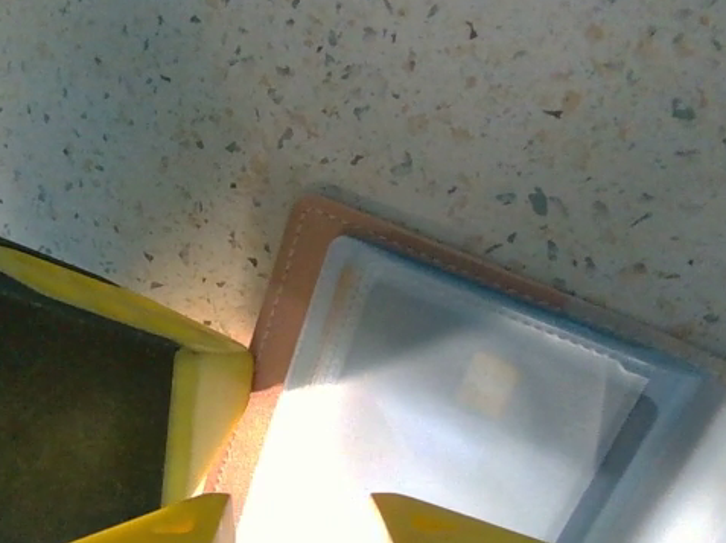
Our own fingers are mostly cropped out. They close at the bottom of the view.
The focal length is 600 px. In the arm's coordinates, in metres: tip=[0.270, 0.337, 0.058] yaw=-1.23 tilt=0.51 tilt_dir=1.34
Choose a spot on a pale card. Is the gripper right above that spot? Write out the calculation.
Pale card: pixel (480, 388)
Going straight down, the gripper lands at: (368, 442)
Gap right in the image ≈ 0.022 m
Gap up in the image ≈ 0.014 m
Image right, in the arm's axes = (cos(yaw), sin(yaw)) = (cos(-1.23), sin(-1.23)) = (0.334, -0.942)
Image up, in the arm's axes = (-sin(yaw), cos(yaw)) = (0.942, 0.334)
Move = gap right × image right + gap up × image up = 0.022 × (0.334, -0.942) + 0.014 × (0.942, 0.334) = (0.021, -0.016) m
New position = tip + move = (0.270, 0.337) + (0.021, -0.016) = (0.291, 0.321) m
Length of the move = √(0.021² + (-0.016)²) = 0.026 m
Lined up (within 0.02 m)? 0.026 ≥ 0.02, so no
